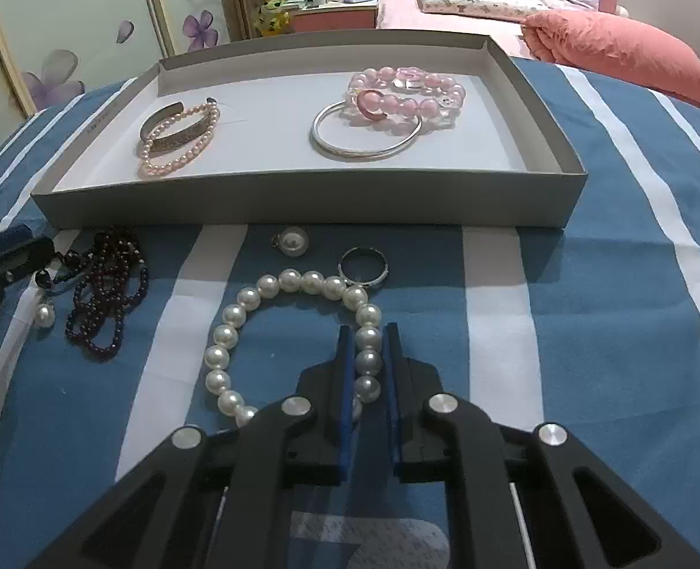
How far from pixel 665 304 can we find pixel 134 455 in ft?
0.75

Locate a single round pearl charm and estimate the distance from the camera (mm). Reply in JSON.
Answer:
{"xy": [293, 242], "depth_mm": 144}

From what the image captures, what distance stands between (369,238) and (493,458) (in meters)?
0.11

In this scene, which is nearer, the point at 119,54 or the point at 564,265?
the point at 564,265

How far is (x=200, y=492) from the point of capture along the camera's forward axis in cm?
5.9

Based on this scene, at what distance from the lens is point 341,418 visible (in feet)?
0.25

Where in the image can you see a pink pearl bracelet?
(170, 159)

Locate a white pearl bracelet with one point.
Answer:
(231, 330)

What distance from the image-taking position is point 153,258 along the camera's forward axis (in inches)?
6.11

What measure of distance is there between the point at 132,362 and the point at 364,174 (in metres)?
0.12

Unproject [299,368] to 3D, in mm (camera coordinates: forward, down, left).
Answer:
(121, 29, 18)

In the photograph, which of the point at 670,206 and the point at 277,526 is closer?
the point at 277,526

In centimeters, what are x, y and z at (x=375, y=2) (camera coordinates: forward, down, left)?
(134.6, -137.6, -10.9)

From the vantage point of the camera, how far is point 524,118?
0.578ft

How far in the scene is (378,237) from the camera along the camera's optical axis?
15.0 cm

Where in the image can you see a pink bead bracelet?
[405, 95]

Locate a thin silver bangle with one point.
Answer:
(364, 145)

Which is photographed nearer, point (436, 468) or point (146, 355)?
point (436, 468)

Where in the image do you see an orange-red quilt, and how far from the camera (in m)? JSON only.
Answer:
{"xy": [619, 46], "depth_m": 0.615}

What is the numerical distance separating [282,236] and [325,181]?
3.0 centimetres

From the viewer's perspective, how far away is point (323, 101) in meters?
0.22

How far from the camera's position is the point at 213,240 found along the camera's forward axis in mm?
158

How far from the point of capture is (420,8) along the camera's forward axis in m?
1.23
